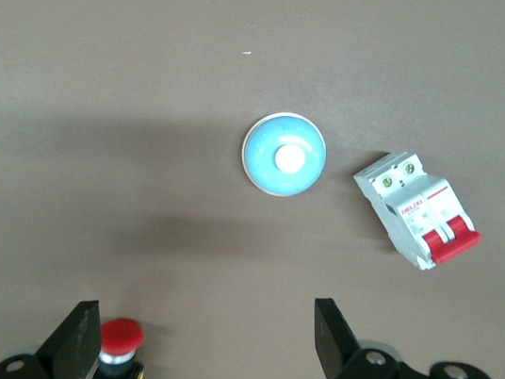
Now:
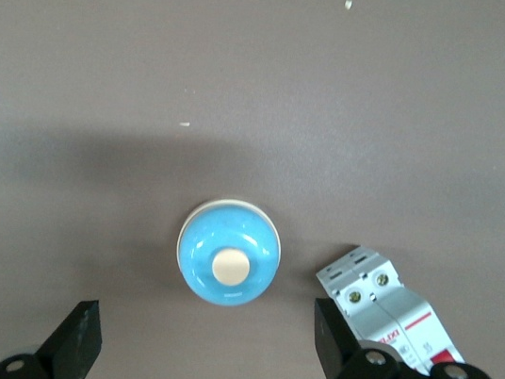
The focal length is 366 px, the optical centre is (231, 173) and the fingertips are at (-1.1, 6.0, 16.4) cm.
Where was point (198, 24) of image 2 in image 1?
out of view
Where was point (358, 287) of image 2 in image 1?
[390, 174]
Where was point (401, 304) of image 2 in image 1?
[424, 185]
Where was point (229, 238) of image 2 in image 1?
[287, 139]
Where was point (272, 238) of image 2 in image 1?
[321, 141]
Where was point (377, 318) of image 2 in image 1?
[404, 195]
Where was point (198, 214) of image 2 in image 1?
[260, 123]
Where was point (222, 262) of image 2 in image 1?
[283, 154]
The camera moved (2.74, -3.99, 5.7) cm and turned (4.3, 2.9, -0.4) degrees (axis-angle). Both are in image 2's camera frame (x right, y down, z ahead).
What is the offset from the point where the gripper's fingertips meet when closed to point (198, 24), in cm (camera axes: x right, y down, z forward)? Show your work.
In image 1: out of view, so can't triangulate
Depth by eye ≈ 22.5 cm
Right of the camera = (x − centre x) × depth / focal length = (198 − 231) × 22.5 / 366 = -2.0 cm
Down from the camera = (y − centre y) × depth / focal length = (24 − 173) × 22.5 / 366 = -9.2 cm
From the fingertips = (right, down, depth) − fingertips = (-2.0, -9.2, 22.5) − (-1.1, 6.0, 16.4) = (-0.9, -15.2, 6.1) cm
Would the fingertips close on that exact spot? no
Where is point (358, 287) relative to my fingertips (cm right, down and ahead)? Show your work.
In image 1: (390, 174)
Lens distortion: small
With the camera's turn undone = (390, 174) rotated by (-4.3, -2.9, 0.4) degrees = (369, 202)
Parallax in y = 202 − 287 = -85 px
Pixels from centre = 202 − 173 = 29 px
Depth = (focal length × move down − pixels from centre × move ahead) / parallax = (366 × (-3.99) − 29 × 5.7) / (-85) = (-1460.34 − 165.3) / (-85) = -1625.64 / (-85) = 19.1 cm
Right of the camera = (x − centre x) × depth / focal length = (358 − 231) × 19.1 / 366 = 6.6 cm
Down from the camera = (y − centre y) × depth / focal length = (287 − 173) × 19.1 / 366 = 5.9 cm
From the fingertips = (right, down, depth) − fingertips = (6.6, 5.9, 19.1) − (-1.1, 6.0, 16.4) = (7.7, -0.1, 2.7) cm
Would the fingertips close on that exact spot? no
